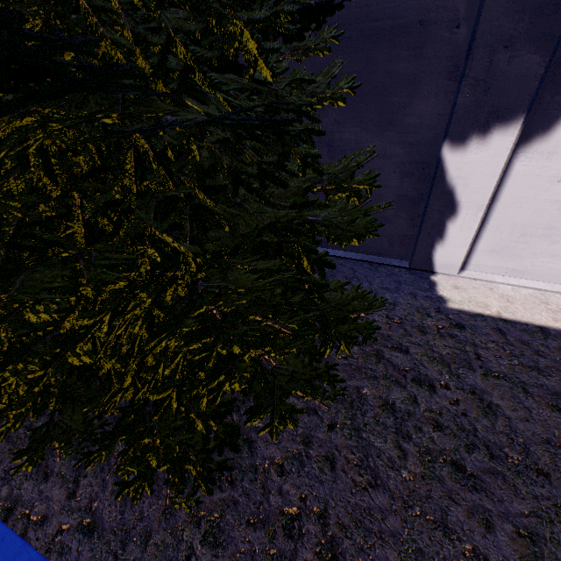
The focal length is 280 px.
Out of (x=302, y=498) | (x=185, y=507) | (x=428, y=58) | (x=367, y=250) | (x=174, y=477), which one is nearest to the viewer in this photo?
(x=185, y=507)

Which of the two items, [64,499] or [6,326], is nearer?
[6,326]

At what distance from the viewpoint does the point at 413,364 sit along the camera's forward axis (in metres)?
4.61

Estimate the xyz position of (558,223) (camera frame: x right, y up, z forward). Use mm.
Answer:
(4790, 988, 4828)

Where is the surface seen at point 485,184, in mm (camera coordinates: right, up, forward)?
(3420, 1604, 4688)

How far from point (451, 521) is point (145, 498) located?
3700mm

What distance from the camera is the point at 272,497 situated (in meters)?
3.48

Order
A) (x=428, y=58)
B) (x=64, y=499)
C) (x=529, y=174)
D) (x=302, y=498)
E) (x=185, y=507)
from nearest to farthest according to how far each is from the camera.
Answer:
(x=185, y=507) < (x=302, y=498) < (x=64, y=499) < (x=428, y=58) < (x=529, y=174)

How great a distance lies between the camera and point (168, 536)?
3307 millimetres

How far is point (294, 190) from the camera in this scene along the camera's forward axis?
370cm

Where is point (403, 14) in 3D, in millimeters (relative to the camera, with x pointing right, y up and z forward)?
(1719, 3714, 3916)

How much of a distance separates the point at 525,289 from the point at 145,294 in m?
6.78

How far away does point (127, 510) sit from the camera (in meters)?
3.53

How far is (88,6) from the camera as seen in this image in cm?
188

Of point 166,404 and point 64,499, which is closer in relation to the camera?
point 166,404

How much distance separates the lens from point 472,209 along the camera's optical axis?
500 cm

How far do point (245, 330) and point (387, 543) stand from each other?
3.09 metres

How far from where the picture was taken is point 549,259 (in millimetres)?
5258

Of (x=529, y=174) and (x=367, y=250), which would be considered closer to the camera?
(x=529, y=174)

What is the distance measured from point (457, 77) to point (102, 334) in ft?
18.4

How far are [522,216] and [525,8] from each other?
3.00 m

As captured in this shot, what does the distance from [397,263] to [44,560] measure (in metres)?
7.22

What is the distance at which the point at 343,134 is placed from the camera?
205 inches
